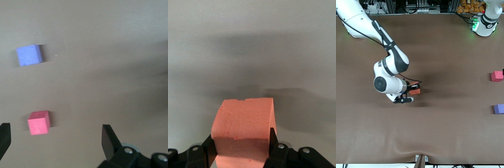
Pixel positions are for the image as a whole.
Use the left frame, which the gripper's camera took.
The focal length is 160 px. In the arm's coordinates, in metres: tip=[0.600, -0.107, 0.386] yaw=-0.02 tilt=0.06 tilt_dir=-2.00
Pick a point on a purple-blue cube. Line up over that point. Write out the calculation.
Purple-blue cube: at (29, 55)
Where the gripper would land: (66, 75)
Offset right in the image ≈ -0.113 m
Offset up in the image ≈ 0.077 m
Image right, in the arm's axes = (cos(yaw), sin(yaw)) = (cos(-0.02), sin(-0.02)) = (1.000, -0.020)
Image up, in the arm's axes = (-sin(yaw), cos(yaw)) = (0.020, 1.000)
Move = offset right × image right + offset up × image up = -0.113 × (1.000, -0.020) + 0.077 × (0.020, 1.000) = (-0.111, 0.079) m
Goal = tip + move = (0.600, -0.107) + (-0.111, 0.079) = (0.489, -0.028) m
Length of the move = √((-0.111)² + 0.079²) = 0.136 m
Lined up before the move (within 0.02 m)? 0.136 ≥ 0.02, so no
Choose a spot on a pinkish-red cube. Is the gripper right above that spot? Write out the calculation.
Pinkish-red cube: at (39, 122)
Where the gripper would land: (66, 75)
Offset right in the image ≈ -0.096 m
Offset up in the image ≈ -0.153 m
Image right, in the arm's axes = (cos(yaw), sin(yaw)) = (cos(-0.02), sin(-0.02)) = (1.000, -0.020)
Image up, in the arm's axes = (-sin(yaw), cos(yaw)) = (0.020, 1.000)
Move = offset right × image right + offset up × image up = -0.096 × (1.000, -0.020) + (-0.153) × (0.020, 1.000) = (-0.099, -0.151) m
Goal = tip + move = (0.600, -0.107) + (-0.099, -0.151) = (0.501, -0.258) m
Length of the move = √((-0.099)² + (-0.151)²) = 0.181 m
Lined up (within 0.02 m)? 0.181 ≥ 0.02, so no
